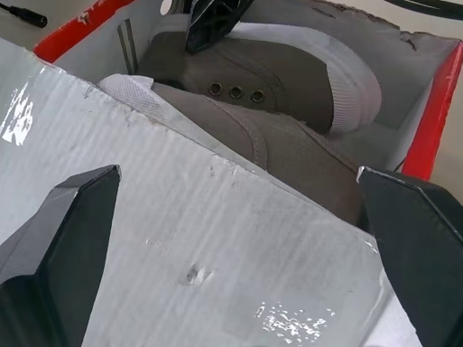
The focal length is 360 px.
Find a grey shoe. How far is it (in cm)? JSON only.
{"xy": [294, 71], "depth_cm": 19.4}
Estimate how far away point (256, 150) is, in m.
0.169
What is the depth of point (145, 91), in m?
0.175
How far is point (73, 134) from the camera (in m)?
0.156
